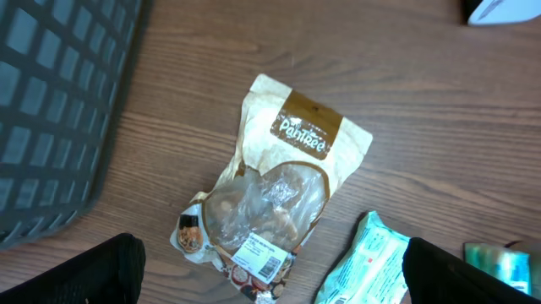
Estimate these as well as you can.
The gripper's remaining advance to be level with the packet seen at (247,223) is 5.8 inches.
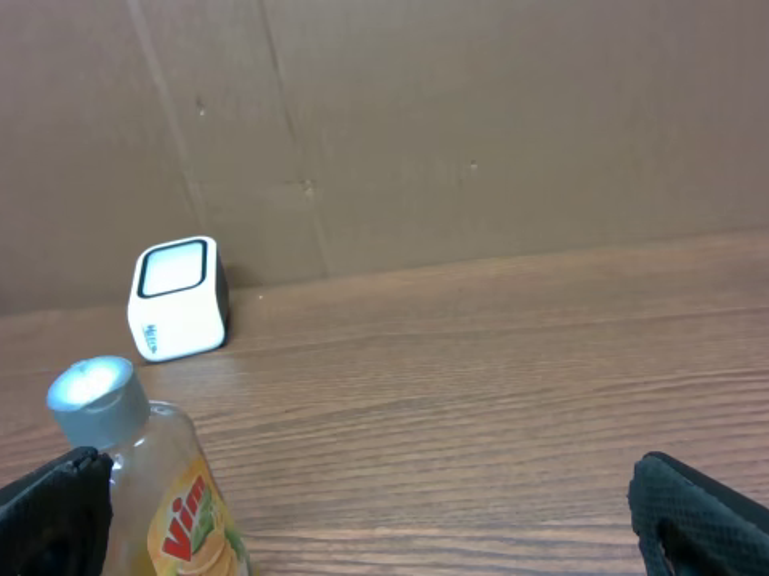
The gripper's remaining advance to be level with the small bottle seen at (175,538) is 3.0 inches.
